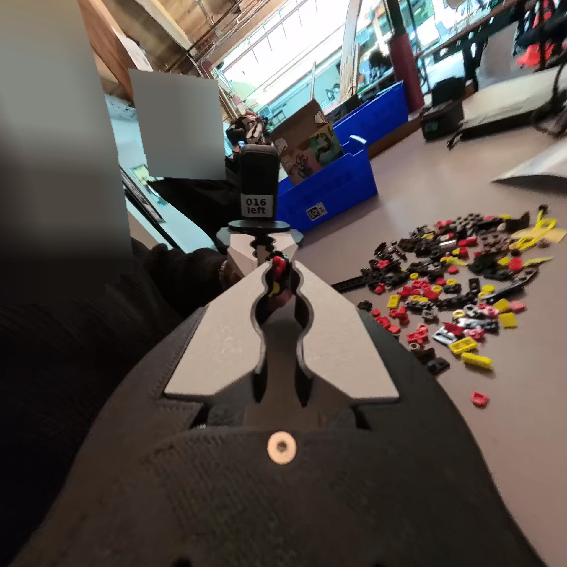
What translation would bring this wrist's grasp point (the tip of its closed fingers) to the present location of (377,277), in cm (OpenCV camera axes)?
(11.4, 0.7, 13.7)

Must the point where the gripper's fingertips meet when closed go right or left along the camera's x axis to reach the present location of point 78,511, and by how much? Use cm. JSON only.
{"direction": "left", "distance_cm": 3.8}

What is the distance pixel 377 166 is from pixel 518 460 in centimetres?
67.4

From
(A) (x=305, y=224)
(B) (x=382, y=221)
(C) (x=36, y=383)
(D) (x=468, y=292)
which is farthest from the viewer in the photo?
(A) (x=305, y=224)

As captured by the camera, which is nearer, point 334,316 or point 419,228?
point 334,316

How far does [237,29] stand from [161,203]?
3738mm

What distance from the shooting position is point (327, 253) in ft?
1.382

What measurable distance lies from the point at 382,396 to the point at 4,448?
0.740 feet

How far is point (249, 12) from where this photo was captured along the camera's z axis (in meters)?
4.529

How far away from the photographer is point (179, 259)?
419mm

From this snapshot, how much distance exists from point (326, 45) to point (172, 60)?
3111mm

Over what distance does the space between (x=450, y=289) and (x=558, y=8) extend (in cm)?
235.9

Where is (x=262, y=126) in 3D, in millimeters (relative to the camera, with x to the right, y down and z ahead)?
(-116, -859, 1304)

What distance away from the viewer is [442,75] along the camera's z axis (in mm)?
3416

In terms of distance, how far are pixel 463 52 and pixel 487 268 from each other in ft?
11.354

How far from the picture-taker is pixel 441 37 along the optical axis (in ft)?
11.592

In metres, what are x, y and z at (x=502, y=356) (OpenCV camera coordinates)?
(0.151, 0.050, 0.164)

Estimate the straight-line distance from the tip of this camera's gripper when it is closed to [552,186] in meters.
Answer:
0.318

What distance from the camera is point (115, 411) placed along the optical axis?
0.197 feet

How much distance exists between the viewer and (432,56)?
2.340 meters

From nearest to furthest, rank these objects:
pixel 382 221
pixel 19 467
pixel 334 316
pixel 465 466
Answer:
pixel 465 466
pixel 334 316
pixel 19 467
pixel 382 221

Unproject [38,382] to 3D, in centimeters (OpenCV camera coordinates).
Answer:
(-17.6, 7.1, 17.1)

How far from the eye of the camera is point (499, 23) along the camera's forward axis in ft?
5.346

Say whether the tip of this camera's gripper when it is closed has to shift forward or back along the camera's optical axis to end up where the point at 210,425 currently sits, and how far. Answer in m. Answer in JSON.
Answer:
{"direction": "back", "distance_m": 0.095}

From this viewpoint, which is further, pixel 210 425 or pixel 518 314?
pixel 518 314

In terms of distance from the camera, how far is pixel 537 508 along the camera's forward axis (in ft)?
0.364

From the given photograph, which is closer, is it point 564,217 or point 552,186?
point 564,217
